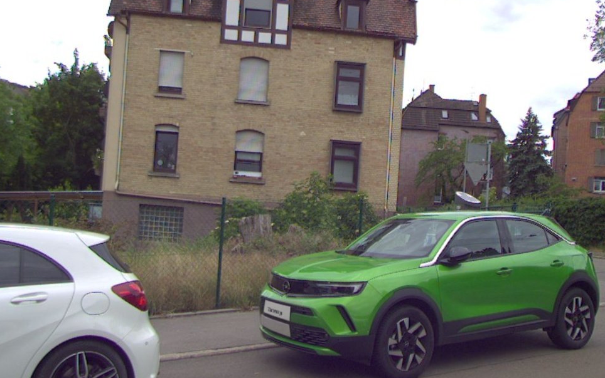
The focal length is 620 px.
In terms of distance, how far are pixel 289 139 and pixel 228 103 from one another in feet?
9.54

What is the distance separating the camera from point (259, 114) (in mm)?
25645

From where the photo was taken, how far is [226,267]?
968cm

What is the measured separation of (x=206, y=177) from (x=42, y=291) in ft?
70.0

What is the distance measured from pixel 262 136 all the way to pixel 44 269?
21.5 m

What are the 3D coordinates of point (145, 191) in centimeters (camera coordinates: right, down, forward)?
(-636, 10, 2495)

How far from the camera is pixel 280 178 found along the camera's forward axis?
25638 millimetres

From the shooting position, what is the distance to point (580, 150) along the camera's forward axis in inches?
2822

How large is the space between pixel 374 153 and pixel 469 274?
20059 mm

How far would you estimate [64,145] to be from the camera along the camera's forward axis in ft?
183

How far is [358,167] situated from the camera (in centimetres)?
2598

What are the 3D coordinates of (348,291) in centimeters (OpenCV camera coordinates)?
(41, 87, 546)

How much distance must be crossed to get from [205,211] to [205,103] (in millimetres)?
4268

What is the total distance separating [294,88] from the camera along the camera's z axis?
25.8 meters

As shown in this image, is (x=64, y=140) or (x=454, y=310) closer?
(x=454, y=310)

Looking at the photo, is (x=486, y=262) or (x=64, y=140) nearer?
(x=486, y=262)

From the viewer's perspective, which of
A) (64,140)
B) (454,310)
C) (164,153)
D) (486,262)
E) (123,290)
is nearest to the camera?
(123,290)

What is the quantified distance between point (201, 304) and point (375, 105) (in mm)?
18422

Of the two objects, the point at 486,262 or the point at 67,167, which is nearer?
the point at 486,262

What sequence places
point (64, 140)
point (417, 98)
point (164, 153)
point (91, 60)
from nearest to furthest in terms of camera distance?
1. point (164, 153)
2. point (91, 60)
3. point (64, 140)
4. point (417, 98)

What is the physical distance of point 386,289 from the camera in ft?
18.3

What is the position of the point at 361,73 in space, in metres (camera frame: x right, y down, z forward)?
(2.43, -4.63, 26.00)

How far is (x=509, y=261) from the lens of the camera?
257 inches
